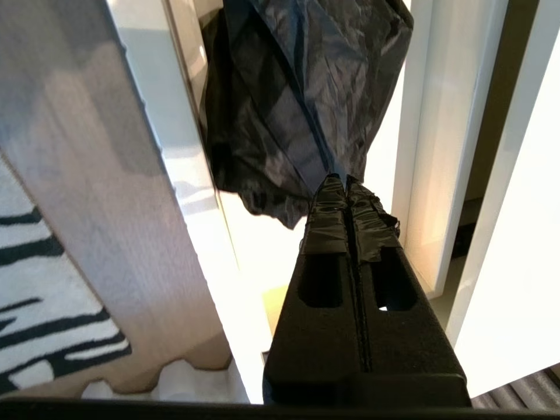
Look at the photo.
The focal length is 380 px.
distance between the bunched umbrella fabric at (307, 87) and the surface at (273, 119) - 0.03 m
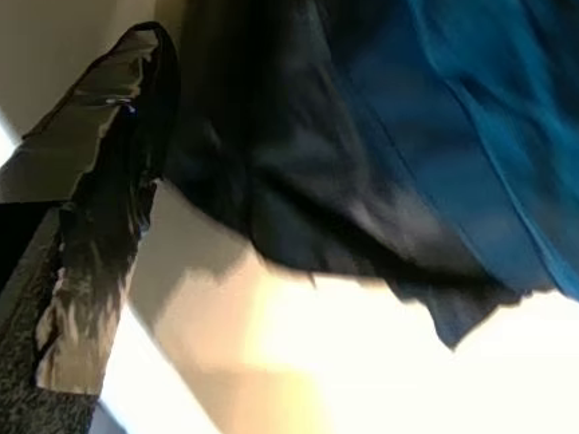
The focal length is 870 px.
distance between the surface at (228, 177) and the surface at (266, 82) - 0.02 m
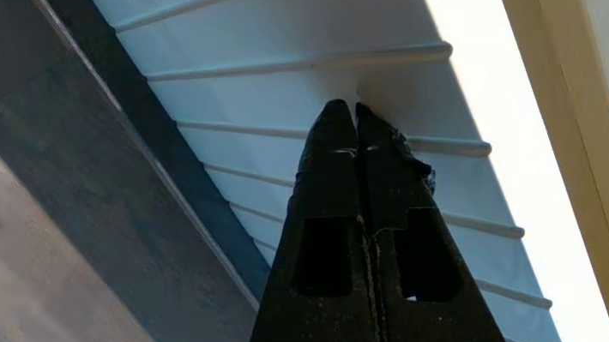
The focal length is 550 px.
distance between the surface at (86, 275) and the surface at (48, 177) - 0.09 m
